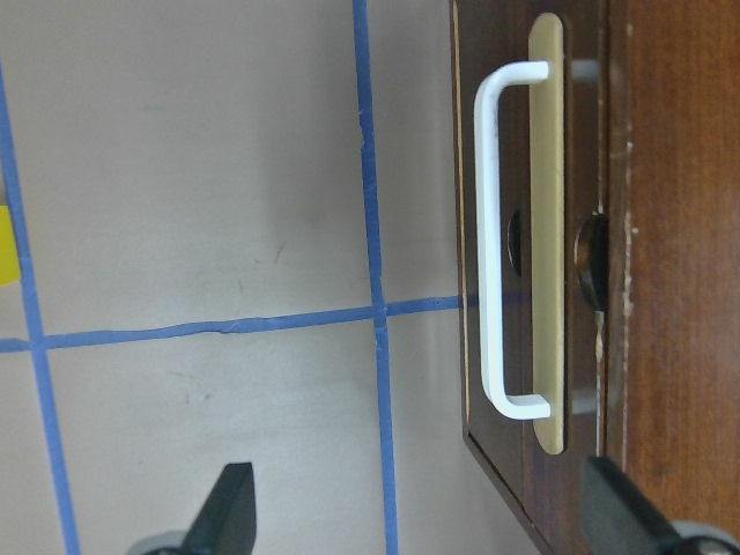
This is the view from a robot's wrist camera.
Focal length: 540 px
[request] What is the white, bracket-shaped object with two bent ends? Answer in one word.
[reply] Handle
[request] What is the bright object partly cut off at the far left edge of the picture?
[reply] It is a yellow object with straight edges, only partly in view.
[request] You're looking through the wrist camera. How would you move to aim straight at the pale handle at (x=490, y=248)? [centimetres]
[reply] 4.4 to the right, 6.1 up
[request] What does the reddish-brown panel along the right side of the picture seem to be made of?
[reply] It seems to be made of wood.
